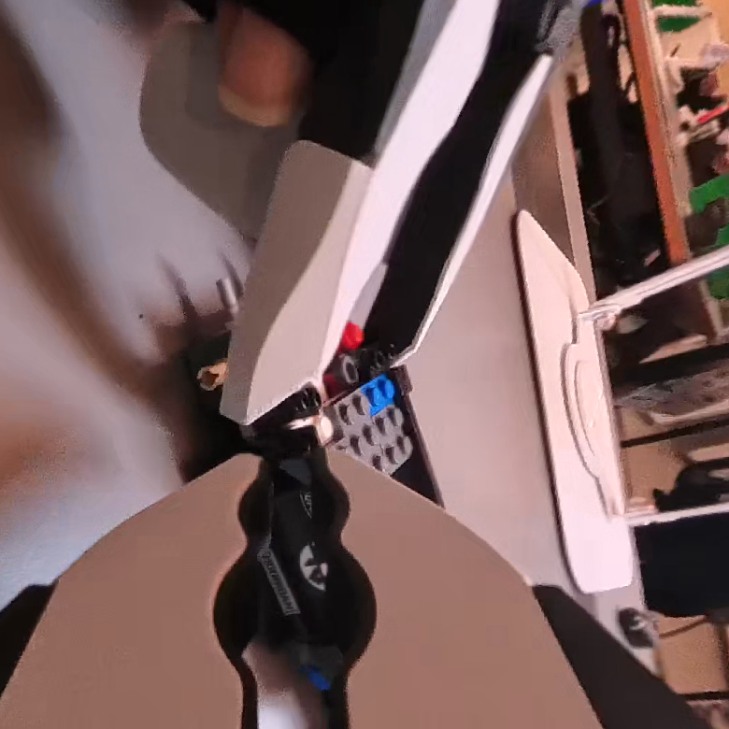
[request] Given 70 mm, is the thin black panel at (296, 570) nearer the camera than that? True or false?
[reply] False
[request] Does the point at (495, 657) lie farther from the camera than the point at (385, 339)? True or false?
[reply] False
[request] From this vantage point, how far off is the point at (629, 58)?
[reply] 2029 mm
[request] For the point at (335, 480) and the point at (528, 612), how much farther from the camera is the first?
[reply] 28 mm
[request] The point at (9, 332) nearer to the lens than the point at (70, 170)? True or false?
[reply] True
